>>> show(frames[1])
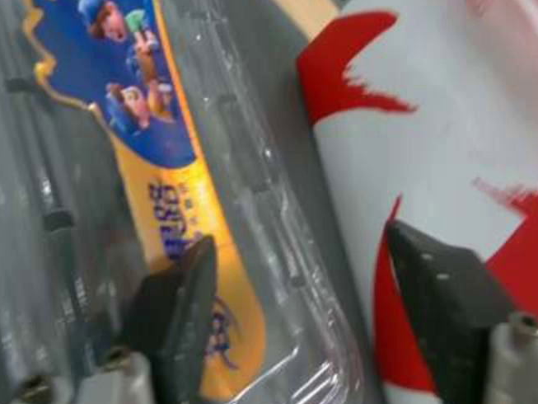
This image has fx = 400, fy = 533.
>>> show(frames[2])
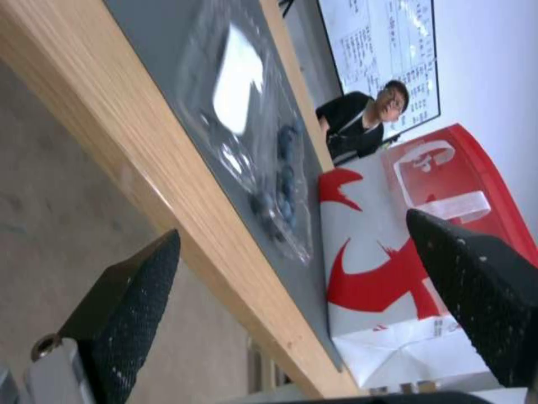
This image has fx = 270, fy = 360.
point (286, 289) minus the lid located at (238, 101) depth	6.4 cm
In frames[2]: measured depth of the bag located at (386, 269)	43.0 cm
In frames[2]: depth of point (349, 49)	266.4 cm
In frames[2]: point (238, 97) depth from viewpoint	25.4 cm
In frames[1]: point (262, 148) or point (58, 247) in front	point (58, 247)
